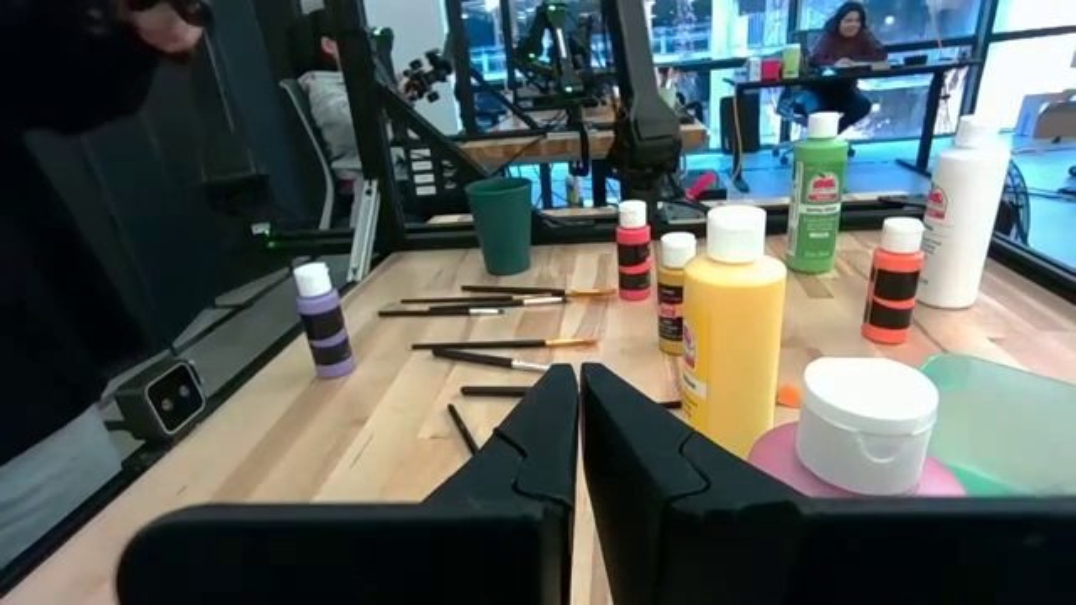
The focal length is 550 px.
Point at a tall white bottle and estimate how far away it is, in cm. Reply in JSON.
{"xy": [964, 212], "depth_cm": 45.4}
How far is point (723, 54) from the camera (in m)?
3.738
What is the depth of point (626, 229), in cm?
54.7
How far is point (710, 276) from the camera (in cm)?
26.4
